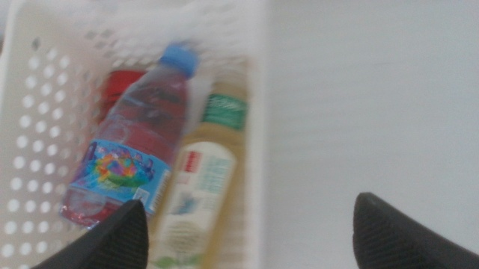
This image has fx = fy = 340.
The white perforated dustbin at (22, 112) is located 20.0 centimetres from the end effector's fingertips.
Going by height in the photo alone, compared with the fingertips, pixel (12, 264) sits lower.
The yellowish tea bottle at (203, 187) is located 14.2 centimetres from the end effector's fingertips.
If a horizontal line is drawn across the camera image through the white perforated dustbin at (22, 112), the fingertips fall below it.
